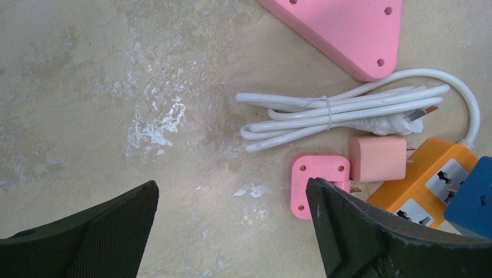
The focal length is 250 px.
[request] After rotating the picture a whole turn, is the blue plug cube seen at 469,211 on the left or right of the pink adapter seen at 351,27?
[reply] right
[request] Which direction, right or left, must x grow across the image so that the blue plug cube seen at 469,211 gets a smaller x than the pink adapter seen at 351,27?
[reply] left
